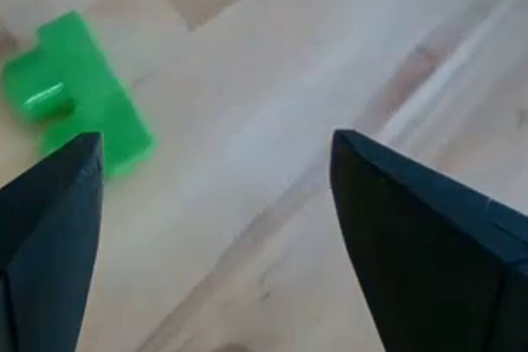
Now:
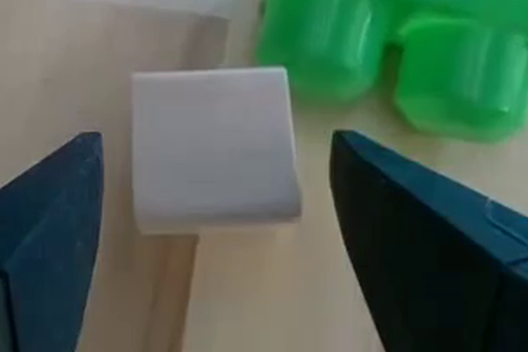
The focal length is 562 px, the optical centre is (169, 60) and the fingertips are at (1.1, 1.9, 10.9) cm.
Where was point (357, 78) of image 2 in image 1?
[25, 111]
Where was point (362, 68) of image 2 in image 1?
[30, 109]
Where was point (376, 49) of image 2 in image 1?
[49, 106]
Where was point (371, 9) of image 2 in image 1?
[58, 89]
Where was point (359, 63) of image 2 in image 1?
[29, 106]
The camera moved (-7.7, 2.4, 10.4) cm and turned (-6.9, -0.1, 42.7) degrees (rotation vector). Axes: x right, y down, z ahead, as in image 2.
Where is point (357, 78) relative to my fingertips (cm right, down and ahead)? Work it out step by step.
In image 1: (25, 111)
Lens distortion: small
With the camera's turn undone = (25, 111) rotated by (6.9, 0.1, -42.7) degrees = (76, 132)
Disparity in x = 76 - 357 = -281 px
Pixels from centre = 76 - 169 = -93 px
Depth = (focal length · move right - pixels from centre · move ahead) / disparity = (562 · (-7.7) - (-93) · 10.4) / (-281) = (-4327.4 - (-967.2)) / (-281) = -3360.2 / (-281) = 12.0 cm
Right of the camera = (x - centre x) · depth / focal length = (357 - 169) · 12.0 / 562 = 4.0 cm
Down from the camera = (y - centre y) · depth / focal length = (78 - 60) · 12.0 / 562 = 0.4 cm
From the fingertips = (right, down, depth) - fingertips = (4.0, 0.4, 12.0) - (1.1, 1.9, 10.9) = (2.9, -1.5, 1.1) cm
Between the fingers? no
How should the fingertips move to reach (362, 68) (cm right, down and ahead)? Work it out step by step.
In image 1: (30, 109)
Lens distortion: small
With the camera's turn undone = (30, 109) rotated by (6.9, 0.1, -42.7) degrees = (78, 127)
Disparity in x = 78 - 362 = -284 px
Pixels from centre = 78 - 169 = -91 px
Depth = (focal length · move right - pixels from centre · move ahead) / disparity = (562 · (-7.7) - (-91) · 10.4) / (-284) = (-4327.4 - (-946.4)) / (-284) = -3381 / (-284) = 11.9 cm
Right of the camera = (x - centre x) · depth / focal length = (362 - 169) · 11.9 / 562 = 4.1 cm
Down from the camera = (y - centre y) · depth / focal length = (68 - 60) · 11.9 / 562 = 0.2 cm
From the fingertips = (right, down, depth) - fingertips = (4.1, 0.2, 11.9) - (1.1, 1.9, 10.9) = (3.0, -1.7, 1.0) cm
Between the fingers? no
